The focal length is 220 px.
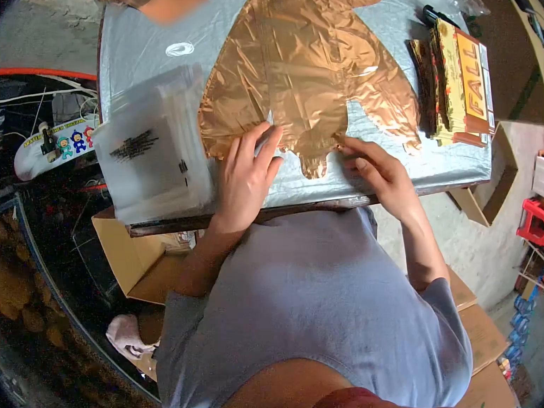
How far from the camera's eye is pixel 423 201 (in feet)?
3.35

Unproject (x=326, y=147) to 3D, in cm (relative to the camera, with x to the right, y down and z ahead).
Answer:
(9.1, -9.3, 34.2)

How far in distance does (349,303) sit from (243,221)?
0.18 meters

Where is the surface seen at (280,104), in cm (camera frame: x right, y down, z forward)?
(1.3, -16.2, 32.6)

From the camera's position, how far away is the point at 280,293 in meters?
0.22

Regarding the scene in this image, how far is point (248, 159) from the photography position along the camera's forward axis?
0.944ft

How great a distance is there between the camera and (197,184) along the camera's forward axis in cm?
35.4

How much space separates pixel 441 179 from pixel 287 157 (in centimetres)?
31.3

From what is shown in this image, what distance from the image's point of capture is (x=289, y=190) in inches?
14.56

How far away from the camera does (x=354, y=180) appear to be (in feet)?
1.17

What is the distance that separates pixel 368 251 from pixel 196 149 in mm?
304

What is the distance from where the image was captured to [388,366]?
135 millimetres

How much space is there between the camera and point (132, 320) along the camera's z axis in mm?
644

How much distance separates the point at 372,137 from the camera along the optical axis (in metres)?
0.33

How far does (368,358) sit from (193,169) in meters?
0.36

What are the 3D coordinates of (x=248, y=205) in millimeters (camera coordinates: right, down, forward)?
(-32, 2, 298)
